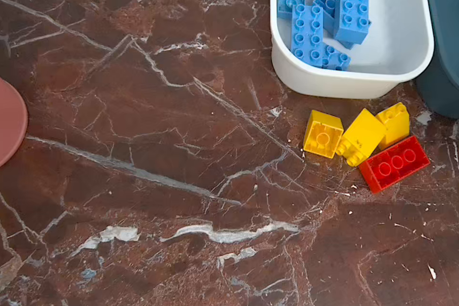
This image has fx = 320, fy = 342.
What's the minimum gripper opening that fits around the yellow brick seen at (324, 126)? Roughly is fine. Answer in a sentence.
The physical width of the yellow brick seen at (324, 126) comes out to 35 millimeters.

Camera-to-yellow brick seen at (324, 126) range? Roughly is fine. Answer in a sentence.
The camera sees the yellow brick seen at (324, 126) at a depth of 317 millimeters.

